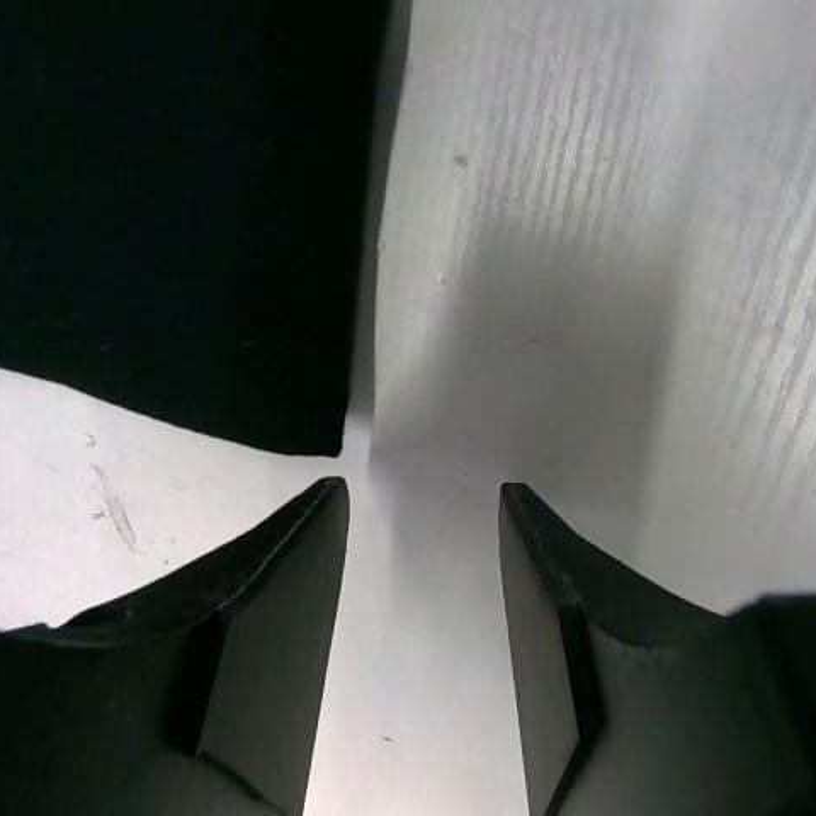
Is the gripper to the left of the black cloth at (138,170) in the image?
no
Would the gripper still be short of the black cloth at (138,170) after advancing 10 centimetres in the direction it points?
no
